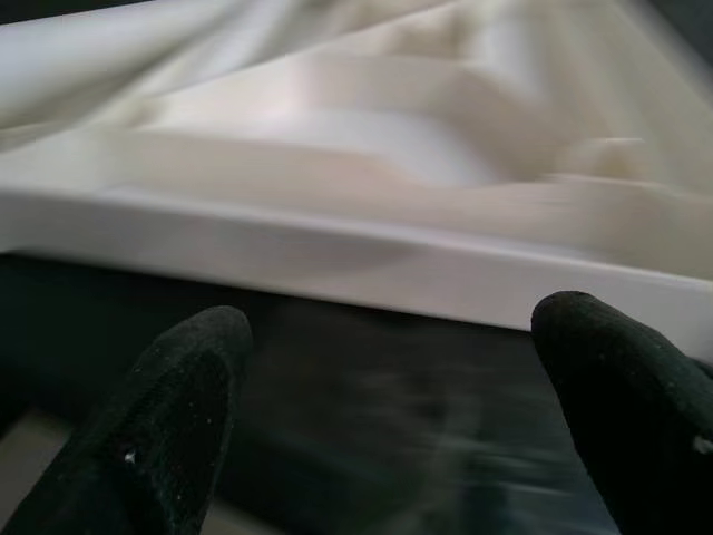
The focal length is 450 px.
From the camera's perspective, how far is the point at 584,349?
0.08 m

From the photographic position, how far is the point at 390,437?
0.14 meters

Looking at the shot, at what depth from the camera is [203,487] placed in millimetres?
73

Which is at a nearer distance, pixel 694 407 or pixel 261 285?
pixel 694 407

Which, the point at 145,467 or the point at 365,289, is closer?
the point at 145,467

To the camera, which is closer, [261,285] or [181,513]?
[181,513]

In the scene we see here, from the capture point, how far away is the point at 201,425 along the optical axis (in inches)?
2.91

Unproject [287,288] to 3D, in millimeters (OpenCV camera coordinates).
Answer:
(-24, 9, 161)

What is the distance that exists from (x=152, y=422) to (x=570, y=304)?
76mm

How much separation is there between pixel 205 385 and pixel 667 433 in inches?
2.71

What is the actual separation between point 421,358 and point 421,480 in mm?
39

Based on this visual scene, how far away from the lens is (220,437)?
7.9 centimetres

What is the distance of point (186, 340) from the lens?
7.5 cm

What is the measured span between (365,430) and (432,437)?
21 mm

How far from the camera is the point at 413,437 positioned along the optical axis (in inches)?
5.60

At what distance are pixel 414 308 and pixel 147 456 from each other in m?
0.11

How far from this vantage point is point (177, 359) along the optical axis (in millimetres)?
71

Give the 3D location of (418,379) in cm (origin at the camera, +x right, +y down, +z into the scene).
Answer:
(2.1, 4.0, 15.2)

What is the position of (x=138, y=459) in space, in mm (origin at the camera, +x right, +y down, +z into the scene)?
(-28, 26, 59)

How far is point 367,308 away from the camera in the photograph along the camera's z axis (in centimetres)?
16.4

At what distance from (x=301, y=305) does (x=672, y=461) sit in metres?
0.12
